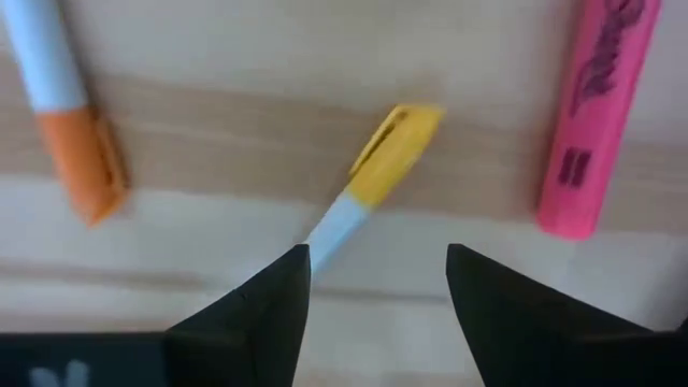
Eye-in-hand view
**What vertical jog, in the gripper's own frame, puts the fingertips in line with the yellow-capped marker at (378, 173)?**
23 mm up.

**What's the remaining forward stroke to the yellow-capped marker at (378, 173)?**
13 mm forward.

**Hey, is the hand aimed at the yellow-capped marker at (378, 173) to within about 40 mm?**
yep

